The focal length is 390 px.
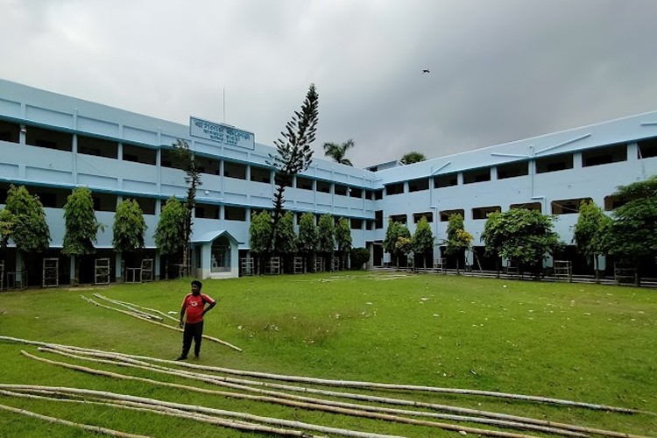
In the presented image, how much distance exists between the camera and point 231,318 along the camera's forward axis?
9.09m

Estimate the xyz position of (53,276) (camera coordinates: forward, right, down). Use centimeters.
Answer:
(1722, -1226, 256)

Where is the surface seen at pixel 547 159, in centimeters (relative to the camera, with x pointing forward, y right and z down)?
(2506, 1426, -384)

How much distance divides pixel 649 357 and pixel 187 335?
7429 millimetres

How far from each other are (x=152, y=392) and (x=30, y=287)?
620 inches

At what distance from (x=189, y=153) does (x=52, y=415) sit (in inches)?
753

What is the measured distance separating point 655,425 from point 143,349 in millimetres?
7177

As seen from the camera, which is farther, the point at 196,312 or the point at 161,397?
the point at 196,312

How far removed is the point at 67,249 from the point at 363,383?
16.7 metres

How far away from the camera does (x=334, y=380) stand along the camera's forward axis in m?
5.11

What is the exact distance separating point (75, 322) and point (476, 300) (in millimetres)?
10898

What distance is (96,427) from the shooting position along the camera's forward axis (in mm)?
3762

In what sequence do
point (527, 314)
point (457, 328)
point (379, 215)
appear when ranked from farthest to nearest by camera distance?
point (379, 215) > point (527, 314) > point (457, 328)

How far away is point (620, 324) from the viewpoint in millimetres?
8586

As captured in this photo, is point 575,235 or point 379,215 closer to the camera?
point 575,235

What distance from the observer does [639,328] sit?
8.13m

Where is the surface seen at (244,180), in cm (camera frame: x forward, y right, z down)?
(2553, -554, -252)

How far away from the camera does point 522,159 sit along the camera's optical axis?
2536 centimetres

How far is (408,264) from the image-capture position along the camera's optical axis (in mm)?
31312

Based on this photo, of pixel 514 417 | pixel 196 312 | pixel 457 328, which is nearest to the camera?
pixel 514 417

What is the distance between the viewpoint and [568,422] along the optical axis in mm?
4168

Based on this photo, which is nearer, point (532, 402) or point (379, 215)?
point (532, 402)

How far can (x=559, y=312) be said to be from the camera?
1009 cm
